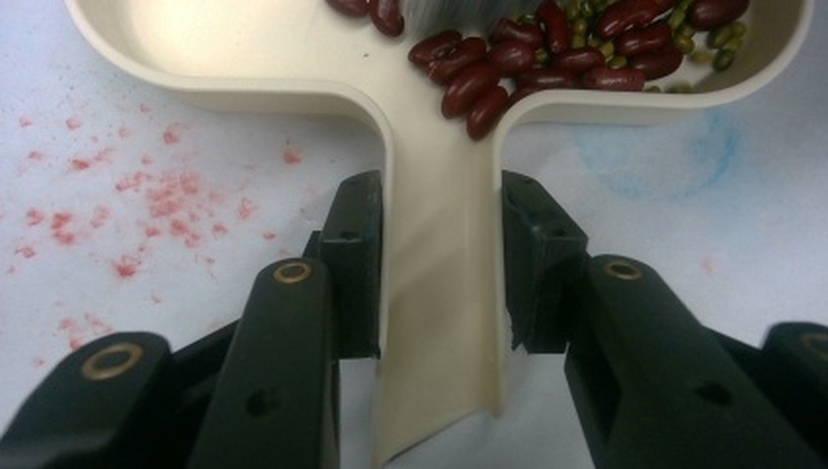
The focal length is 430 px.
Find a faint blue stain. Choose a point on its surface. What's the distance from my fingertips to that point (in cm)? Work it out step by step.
Where the fingertips would meet: at (432, 216), depth ≈ 10.8 cm
Faint blue stain: at (662, 161), depth ≈ 11.3 cm
Ahead = object depth - fingertip depth = 11.3 - 10.8 = 0.5 cm
Right of the fingertips ≈ 6.2 cm
Down from the fingertips ≈ -1.5 cm
Straight-line distance = √(ahead² + right² + down²) = √(0.5² + 6.2² + (-1.5)²) = 6.4 cm
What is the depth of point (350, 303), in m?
0.078
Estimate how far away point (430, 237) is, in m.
0.104
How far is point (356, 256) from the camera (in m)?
0.075
